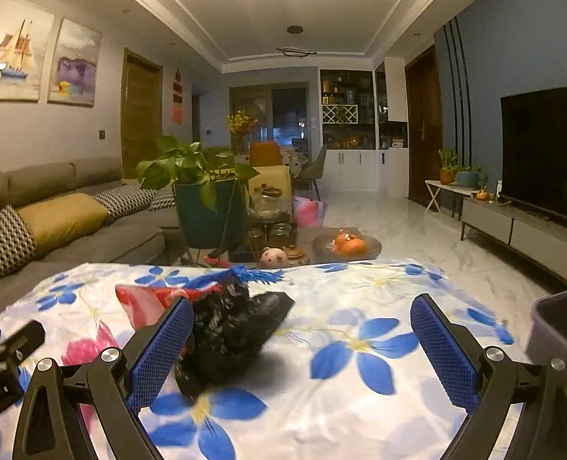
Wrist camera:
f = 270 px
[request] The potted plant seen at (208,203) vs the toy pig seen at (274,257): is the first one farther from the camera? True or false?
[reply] false
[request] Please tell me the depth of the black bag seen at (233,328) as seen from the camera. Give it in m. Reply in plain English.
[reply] Roughly 0.20 m from the viewpoint.
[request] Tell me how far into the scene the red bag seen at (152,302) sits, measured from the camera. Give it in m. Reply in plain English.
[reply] 0.22 m.
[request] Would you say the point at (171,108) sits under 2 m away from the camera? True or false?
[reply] false
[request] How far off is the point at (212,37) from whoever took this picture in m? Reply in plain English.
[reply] Maybe 3.18 m.
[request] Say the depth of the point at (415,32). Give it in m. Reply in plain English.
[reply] About 2.50 m.
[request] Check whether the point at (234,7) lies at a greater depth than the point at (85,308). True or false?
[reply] true
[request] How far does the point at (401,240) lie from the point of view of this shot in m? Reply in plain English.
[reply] Roughly 2.19 m.
